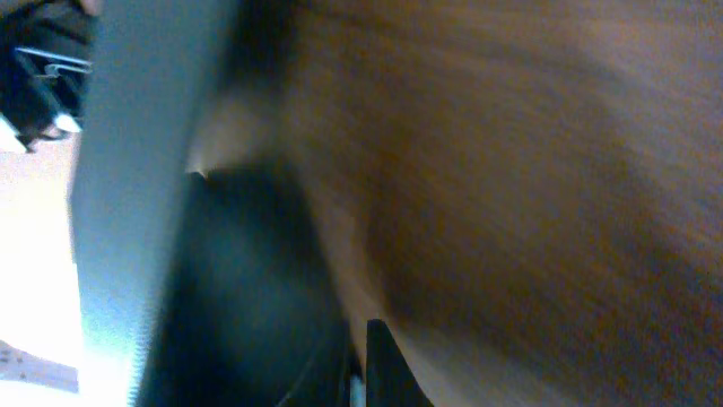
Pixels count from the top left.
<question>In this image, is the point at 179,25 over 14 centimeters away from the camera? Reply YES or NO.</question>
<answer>NO</answer>
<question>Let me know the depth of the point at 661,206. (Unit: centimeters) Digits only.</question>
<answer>4.1</answer>
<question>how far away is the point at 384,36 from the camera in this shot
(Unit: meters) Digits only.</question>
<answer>0.072</answer>
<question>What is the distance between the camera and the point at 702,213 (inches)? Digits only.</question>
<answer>1.5</answer>
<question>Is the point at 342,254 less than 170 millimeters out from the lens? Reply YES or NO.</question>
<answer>YES</answer>
